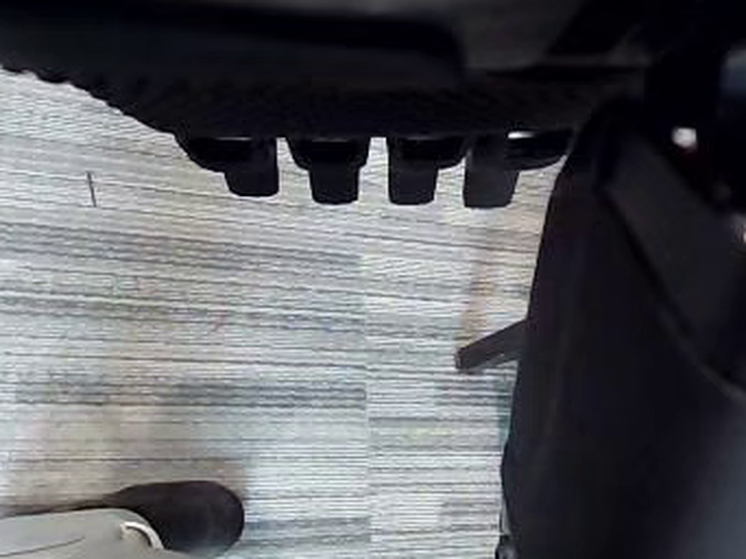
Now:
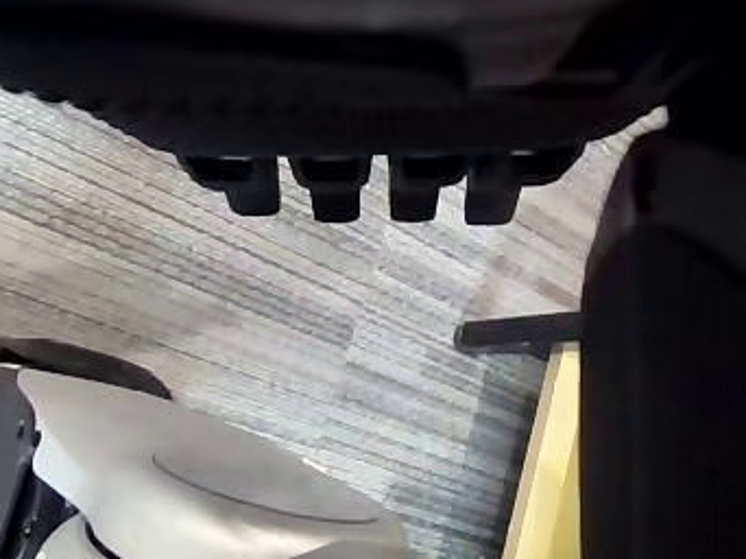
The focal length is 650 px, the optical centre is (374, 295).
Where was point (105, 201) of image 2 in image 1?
[141, 369]
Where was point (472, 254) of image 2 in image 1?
[448, 290]
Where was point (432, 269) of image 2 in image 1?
[417, 316]
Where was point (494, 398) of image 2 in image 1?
[513, 402]
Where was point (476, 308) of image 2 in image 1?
[469, 333]
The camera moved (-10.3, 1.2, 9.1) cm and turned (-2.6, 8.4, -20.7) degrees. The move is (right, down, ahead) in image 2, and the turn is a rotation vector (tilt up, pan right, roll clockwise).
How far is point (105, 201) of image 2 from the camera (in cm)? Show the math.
Same point in image 1: (141, 369)
Lens distortion: small
Corrected for the turn = (141, 369) rotated by (2.6, -8.4, 20.7) degrees = (22, 233)
Parallax in x = 22 - 105 = -83 px
Pixels from centre = 22 - 374 = -352 px
Depth = (focal length * move right - pixels from centre * move ahead) / parallax = (650 * (-10.3) - (-352) * 9.1) / (-83) = (-6695 - (-3203.2)) / (-83) = -3491.8 / (-83) = 42.1 cm
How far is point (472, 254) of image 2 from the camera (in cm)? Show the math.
Same point in image 1: (448, 290)
Lens distortion: small
Corrected for the turn = (448, 290) rotated by (2.6, -8.4, 20.7) degrees = (357, 271)
Parallax in x = 357 - 472 = -115 px
Pixels from centre = 357 - 374 = -17 px
Depth = (focal length * move right - pixels from centre * move ahead) / parallax = (650 * (-10.3) - (-17) * 9.1) / (-115) = (-6695 - (-154.7)) / (-115) = -6540.3 / (-115) = 56.9 cm
